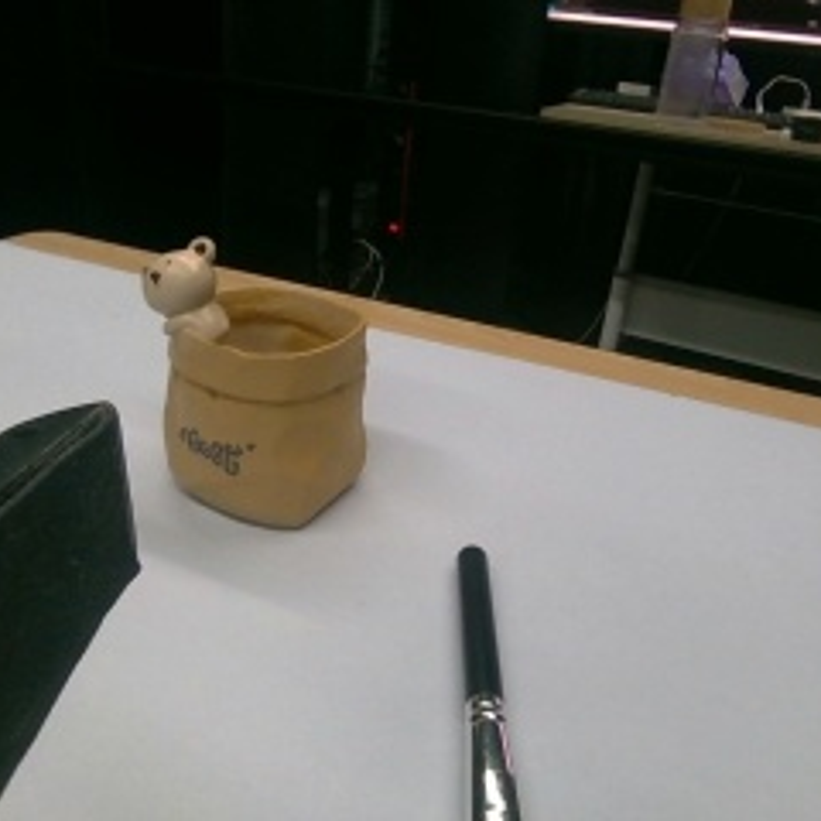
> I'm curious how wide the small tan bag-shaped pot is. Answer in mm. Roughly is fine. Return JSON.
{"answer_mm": 77}
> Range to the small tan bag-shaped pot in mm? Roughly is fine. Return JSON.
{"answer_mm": 277}
